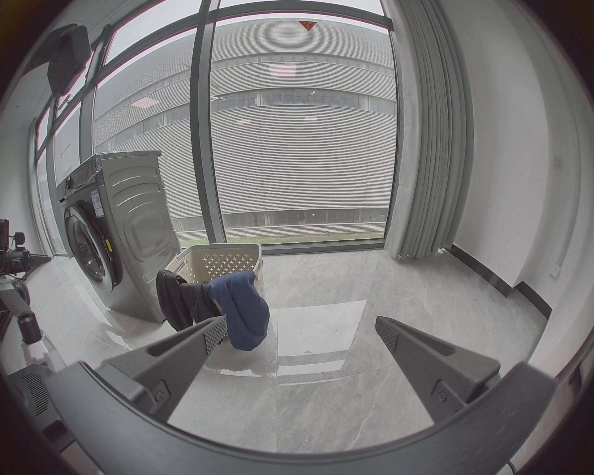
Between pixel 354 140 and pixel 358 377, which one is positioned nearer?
pixel 358 377

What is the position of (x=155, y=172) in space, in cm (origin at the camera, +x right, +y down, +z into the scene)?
(-72.4, -33.5, 62.2)

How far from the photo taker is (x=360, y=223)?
4.350 ft

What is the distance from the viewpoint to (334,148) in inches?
41.85

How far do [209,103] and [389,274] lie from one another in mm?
1741

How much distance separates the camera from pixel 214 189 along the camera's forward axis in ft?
3.561

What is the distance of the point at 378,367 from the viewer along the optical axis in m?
0.472

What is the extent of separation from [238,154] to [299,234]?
774mm

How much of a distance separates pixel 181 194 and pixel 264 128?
80.4 cm

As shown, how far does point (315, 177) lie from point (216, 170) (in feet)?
2.418

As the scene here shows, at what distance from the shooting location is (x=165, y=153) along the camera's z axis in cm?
92.4

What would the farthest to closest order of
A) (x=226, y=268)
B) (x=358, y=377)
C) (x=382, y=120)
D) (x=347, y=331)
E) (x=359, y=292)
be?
1. (x=382, y=120)
2. (x=359, y=292)
3. (x=226, y=268)
4. (x=347, y=331)
5. (x=358, y=377)

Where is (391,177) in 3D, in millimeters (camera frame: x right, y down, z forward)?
(786, -496, 1176)

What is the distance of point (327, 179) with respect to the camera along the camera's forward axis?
3.790ft

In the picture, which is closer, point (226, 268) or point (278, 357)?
point (278, 357)

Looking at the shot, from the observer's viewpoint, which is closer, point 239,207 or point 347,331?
point 347,331

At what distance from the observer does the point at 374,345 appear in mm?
562

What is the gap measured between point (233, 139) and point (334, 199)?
0.868 meters

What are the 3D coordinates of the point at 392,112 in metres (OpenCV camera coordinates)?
(0.750, -0.982, 0.950)

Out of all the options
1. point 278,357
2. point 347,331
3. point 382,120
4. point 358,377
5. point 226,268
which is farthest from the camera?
point 382,120

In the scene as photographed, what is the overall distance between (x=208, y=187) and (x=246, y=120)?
1.767ft

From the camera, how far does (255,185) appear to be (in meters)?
1.132

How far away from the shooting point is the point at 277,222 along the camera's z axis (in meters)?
1.264
